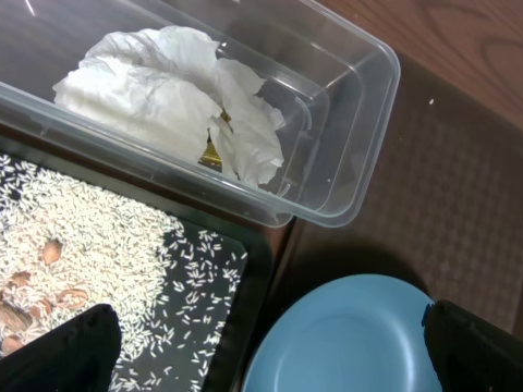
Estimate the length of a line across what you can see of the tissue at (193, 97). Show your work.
True size: about 13.7 cm
Opposite edges: (90, 49), (275, 136)
Apparent size = sqrt((275 - 90)^2 + (136 - 49)^2) = 204 px
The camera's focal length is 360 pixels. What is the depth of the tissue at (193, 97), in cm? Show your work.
Distance from the camera = focal length * true size / apparent size = 360 * 13.7 / 204 = 24.2 cm
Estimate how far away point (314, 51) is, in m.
0.266
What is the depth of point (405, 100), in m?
0.368
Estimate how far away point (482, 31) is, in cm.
41.6
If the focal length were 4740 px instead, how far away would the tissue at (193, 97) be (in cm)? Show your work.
Distance from the camera = focal length * true size / apparent size = 4740 * 13.7 / 204 = 318.3 cm
